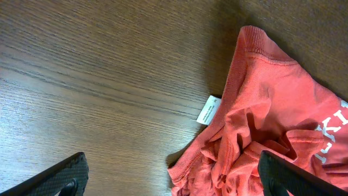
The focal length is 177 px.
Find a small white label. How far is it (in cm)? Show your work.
Pixel: (207, 109)
Edge pixels: (202, 124), (216, 96)
Size in the image = sqrt((216 - 202)**2 + (124 - 96)**2) = 31 px
True size ~ 3.4 cm
Depth = focal length * true size / size in the image = 177 * 3.4 / 31 = 19.4 cm
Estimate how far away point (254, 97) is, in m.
0.155
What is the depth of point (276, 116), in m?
0.190
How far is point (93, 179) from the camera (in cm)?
20.6
